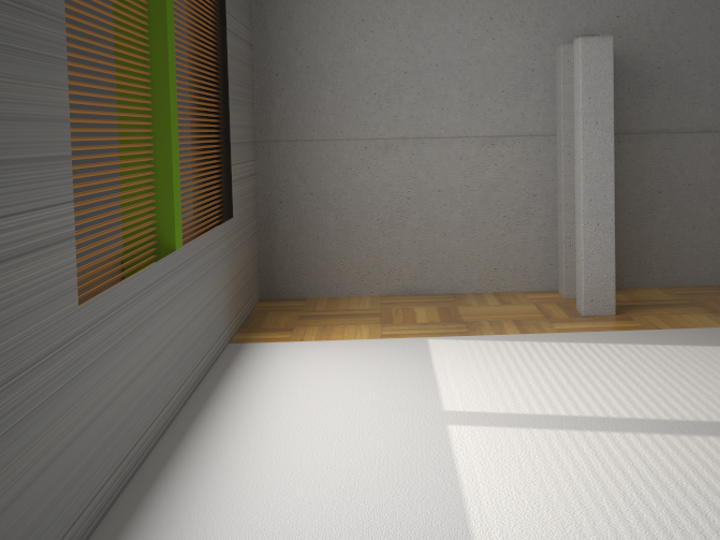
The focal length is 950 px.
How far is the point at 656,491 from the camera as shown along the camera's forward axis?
2963mm

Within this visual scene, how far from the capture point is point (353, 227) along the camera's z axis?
659cm

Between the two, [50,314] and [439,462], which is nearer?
[50,314]

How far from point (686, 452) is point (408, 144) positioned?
11.9 ft

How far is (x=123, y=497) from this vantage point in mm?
3137

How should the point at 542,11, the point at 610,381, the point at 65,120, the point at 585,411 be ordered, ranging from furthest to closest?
1. the point at 542,11
2. the point at 610,381
3. the point at 585,411
4. the point at 65,120

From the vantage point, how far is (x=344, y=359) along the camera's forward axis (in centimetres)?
485

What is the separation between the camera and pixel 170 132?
3.92m

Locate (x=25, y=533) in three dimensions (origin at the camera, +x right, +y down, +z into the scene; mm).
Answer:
(-779, 611, 2351)

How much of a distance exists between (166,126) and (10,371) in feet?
6.10

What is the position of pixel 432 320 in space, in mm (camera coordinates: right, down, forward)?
(441, 301, 5733)

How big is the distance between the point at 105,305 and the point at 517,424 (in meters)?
1.62

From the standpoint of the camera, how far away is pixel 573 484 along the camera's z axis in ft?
10.0

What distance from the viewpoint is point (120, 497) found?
10.3 feet

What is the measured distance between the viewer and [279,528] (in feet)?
9.30

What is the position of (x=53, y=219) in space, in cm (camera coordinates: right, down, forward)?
(-79, -13, 253)

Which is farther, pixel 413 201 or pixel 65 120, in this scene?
pixel 413 201

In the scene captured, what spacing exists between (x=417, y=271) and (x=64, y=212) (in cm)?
418

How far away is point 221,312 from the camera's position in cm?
508

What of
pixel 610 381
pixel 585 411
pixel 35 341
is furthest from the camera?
pixel 610 381

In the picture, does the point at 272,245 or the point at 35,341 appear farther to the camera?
the point at 272,245

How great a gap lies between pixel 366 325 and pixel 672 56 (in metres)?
2.88

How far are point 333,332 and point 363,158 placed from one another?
4.99ft
